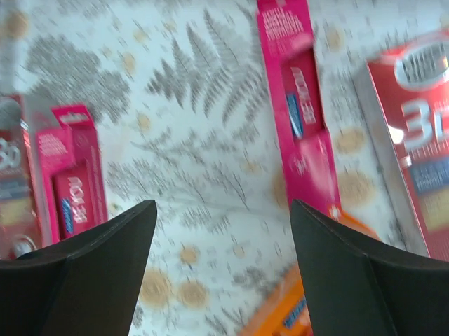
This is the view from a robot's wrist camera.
After a 20 centimeters push forward along its pointing axis, is the end effector still shy of the pink carton at <284, 24>? Reply YES or NO. NO
How much do the fingers need to go left or right to get in line with the pink carton at <284, 24>? (in cm) right: 4.3
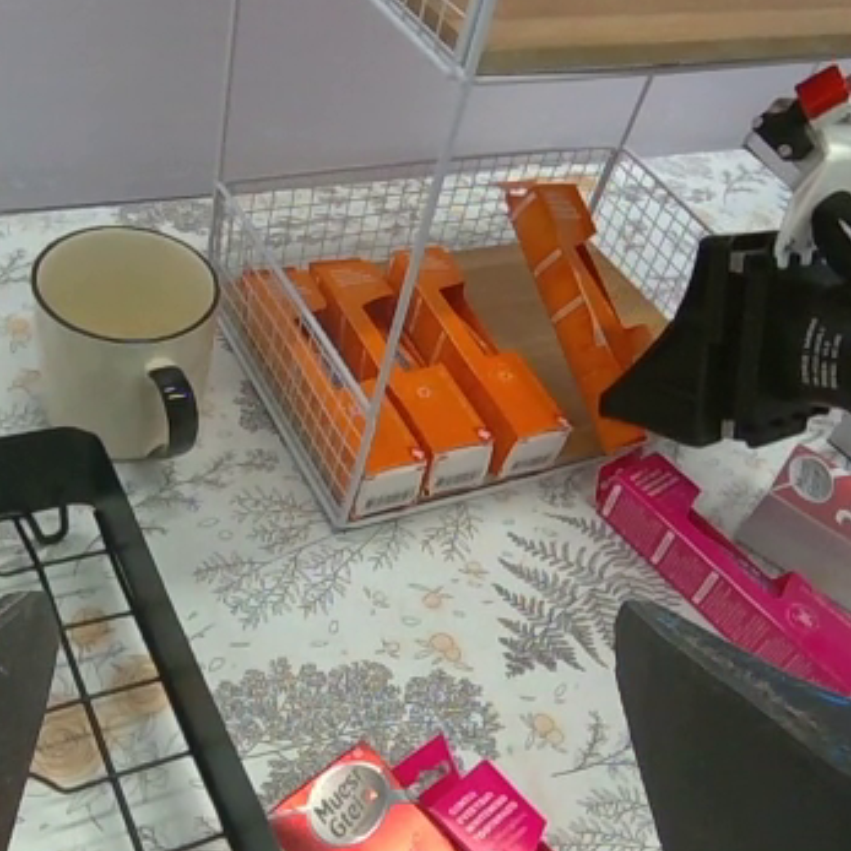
After a 10 centimeters push forward along its pointing axis, is the end effector still shy of the orange toothpaste carton at <356, 312>? Reply YES or NO. YES
How much do the fingers need to go left or right to get in line with the pink carton at <778, 619>? (in cm) right: 21.4
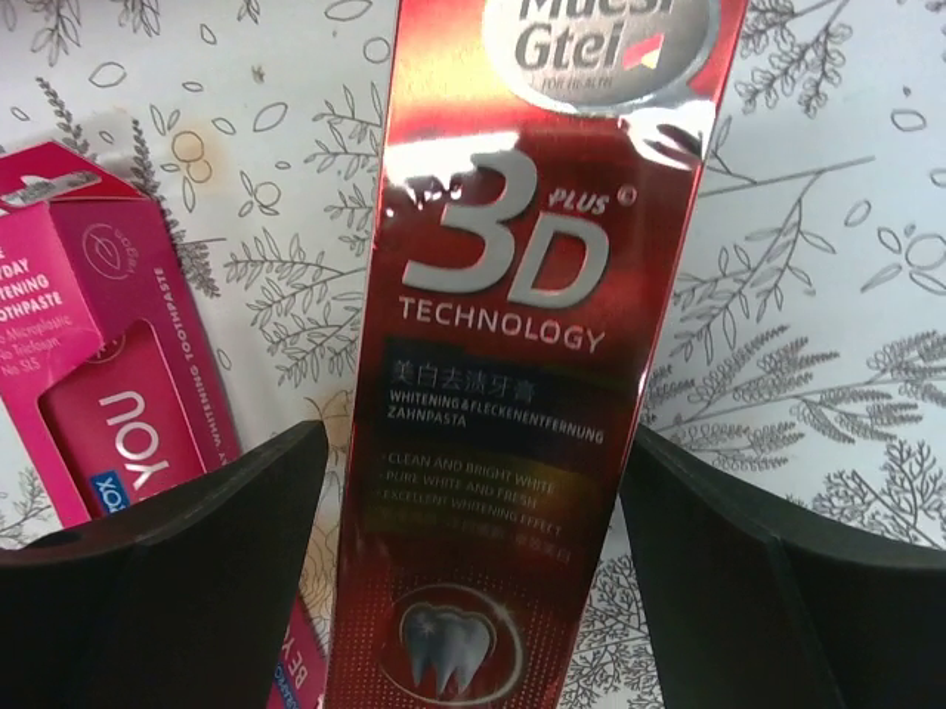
How much do the fingers need to go left or right to get in line with the red carton at <550, 121>? (in cm) right: 1.4
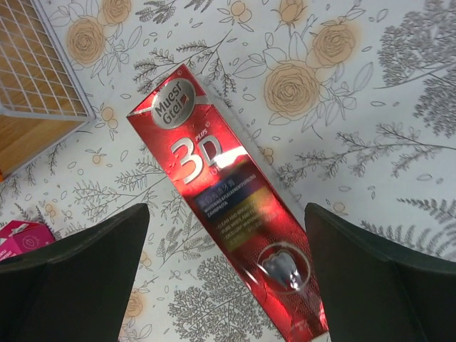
How much do the fingers need to go left or right to get in line with the red carton at <179, 122>? (in cm) left: 3.1
